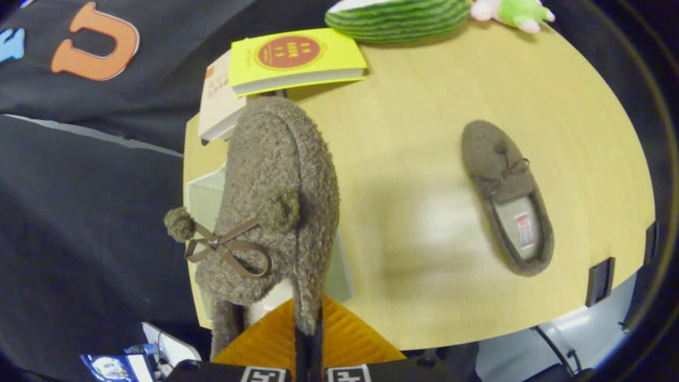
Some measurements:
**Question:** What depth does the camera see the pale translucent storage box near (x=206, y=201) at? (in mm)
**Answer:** 410 millimeters from the camera.

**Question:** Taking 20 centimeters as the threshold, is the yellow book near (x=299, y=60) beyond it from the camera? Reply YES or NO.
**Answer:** YES

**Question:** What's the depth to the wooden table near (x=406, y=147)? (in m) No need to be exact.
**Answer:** Around 0.41 meters.

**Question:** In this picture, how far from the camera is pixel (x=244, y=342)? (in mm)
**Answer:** Roughly 84 millimeters from the viewpoint.

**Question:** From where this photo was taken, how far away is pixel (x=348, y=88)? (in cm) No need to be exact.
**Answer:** The camera is 49 centimeters from pixel (x=348, y=88).

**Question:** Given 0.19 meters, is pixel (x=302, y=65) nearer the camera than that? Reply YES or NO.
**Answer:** NO

